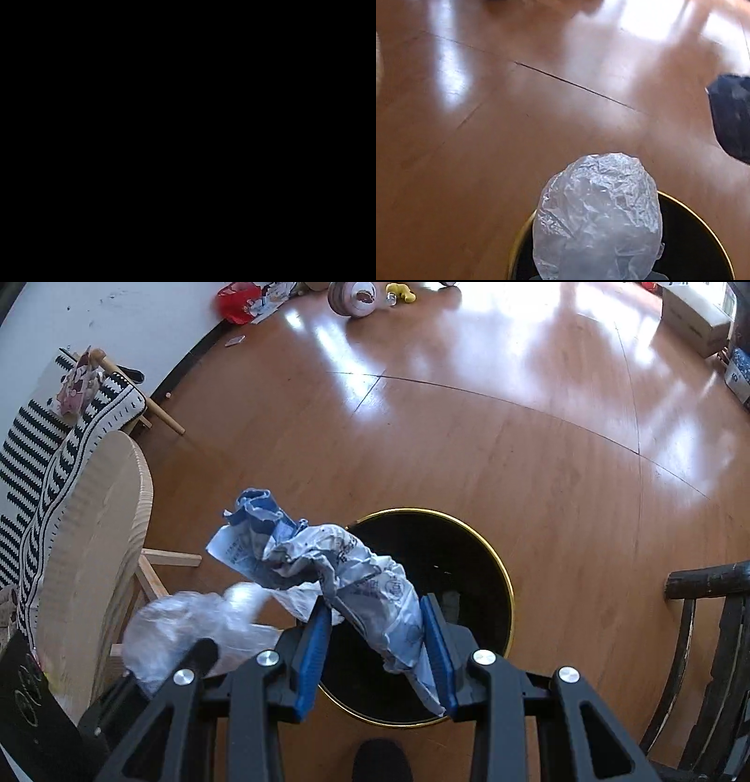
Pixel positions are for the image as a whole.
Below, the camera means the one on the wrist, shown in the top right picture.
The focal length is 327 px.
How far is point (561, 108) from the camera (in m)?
0.824
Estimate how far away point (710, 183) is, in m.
0.788
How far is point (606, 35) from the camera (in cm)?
115.3
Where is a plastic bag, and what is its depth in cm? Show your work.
Location: (598, 232)
Edges: (533, 250), (647, 276)
Apparent size = √((647 − 533)² + (276 − 250)²) = 117 px
Real size ≈ 3.2 cm
Depth = focal length × real size ÷ apparent size = 327 × 3.2 ÷ 117 = 8.9 cm
